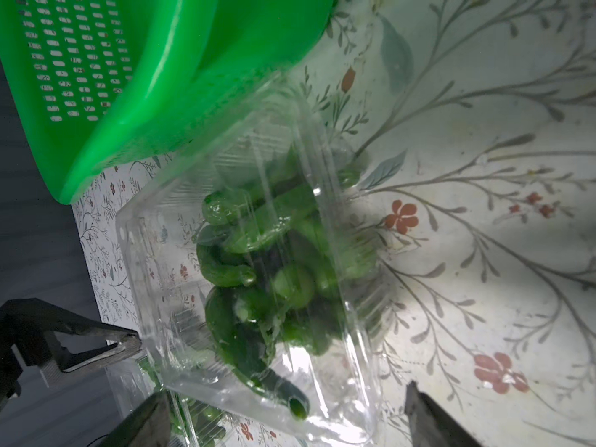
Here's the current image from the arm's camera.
how much to move the arm left or right and up or down so it lines up with the green basket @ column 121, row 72
(A) left by 151 mm, then up by 105 mm (B) right by 151 mm, then up by 105 mm (C) right by 151 mm, then down by 105 mm (D) left by 151 mm, then down by 105 mm
-> (A) left by 151 mm, then up by 105 mm
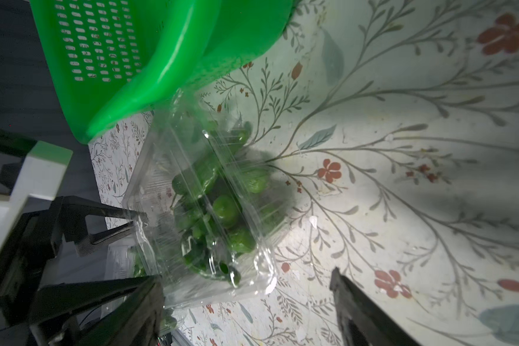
how much to move the arm left or right and up or down so it lines up with the green basket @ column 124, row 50
(A) left by 153 mm, then up by 104 mm (B) left by 153 mm, then down by 104 mm (C) right by 153 mm, then up by 104 mm (D) right by 153 mm, then down by 104 mm
-> (A) left by 153 mm, then up by 104 mm
